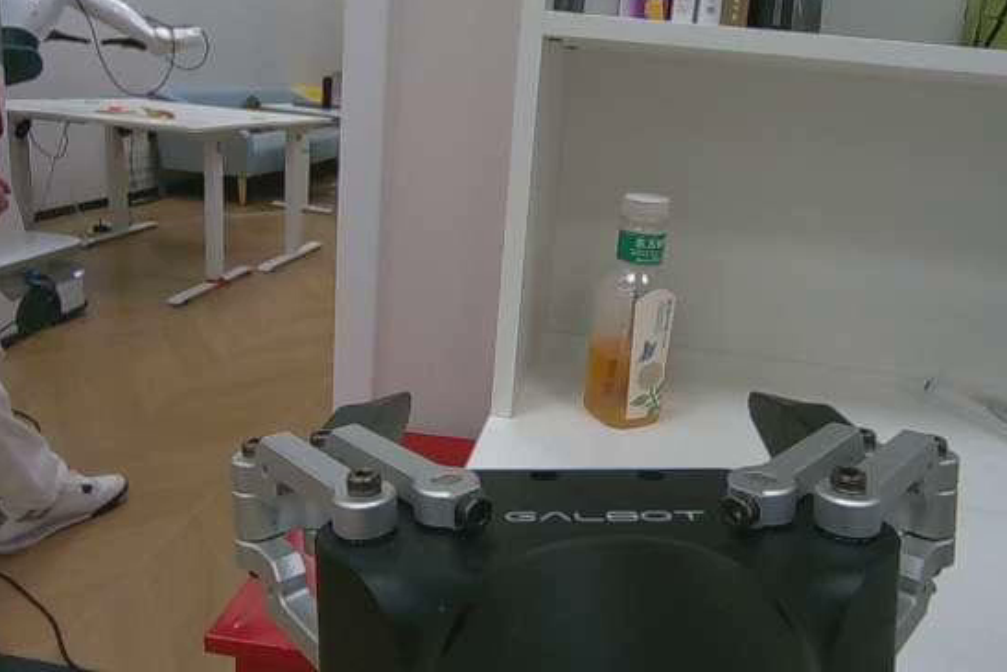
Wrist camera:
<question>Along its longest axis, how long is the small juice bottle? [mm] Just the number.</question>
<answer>206</answer>
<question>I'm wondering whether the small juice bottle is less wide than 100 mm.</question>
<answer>yes</answer>
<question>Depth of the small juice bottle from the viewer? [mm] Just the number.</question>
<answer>612</answer>
